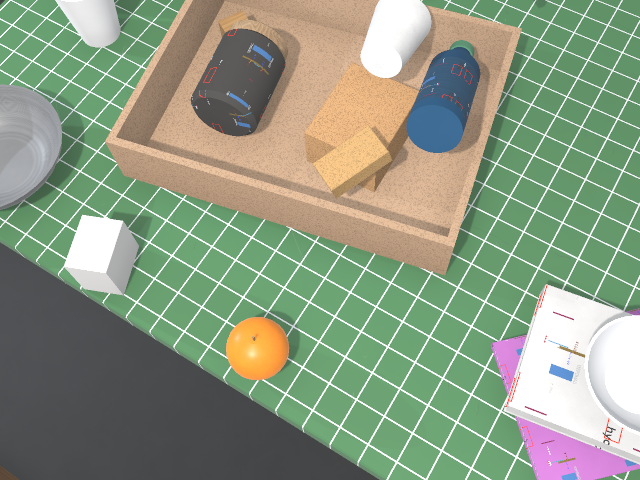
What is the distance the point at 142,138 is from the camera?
2.843ft

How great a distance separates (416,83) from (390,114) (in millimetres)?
116

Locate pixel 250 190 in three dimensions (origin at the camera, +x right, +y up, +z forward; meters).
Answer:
(-0.075, 0.054, 0.781)

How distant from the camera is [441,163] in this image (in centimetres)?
85.7

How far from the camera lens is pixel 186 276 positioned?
0.810m

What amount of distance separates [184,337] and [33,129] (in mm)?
338

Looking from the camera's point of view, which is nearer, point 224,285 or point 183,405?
point 224,285

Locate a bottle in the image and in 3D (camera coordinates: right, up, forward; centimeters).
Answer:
(444, 99), at (12.8, 14.5, 74.1)

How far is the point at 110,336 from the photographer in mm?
1669

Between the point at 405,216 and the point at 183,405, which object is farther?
the point at 183,405

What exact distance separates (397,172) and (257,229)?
0.588ft

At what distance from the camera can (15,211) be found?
0.854 meters

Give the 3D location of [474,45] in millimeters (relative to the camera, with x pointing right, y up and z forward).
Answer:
(190, 240, 887)

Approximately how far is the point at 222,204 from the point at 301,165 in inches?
4.16

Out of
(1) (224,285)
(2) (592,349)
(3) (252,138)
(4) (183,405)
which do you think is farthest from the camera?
(4) (183,405)

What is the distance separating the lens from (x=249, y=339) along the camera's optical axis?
713 mm

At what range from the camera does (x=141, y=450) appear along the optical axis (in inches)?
61.25

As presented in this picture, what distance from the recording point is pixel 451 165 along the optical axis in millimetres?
855
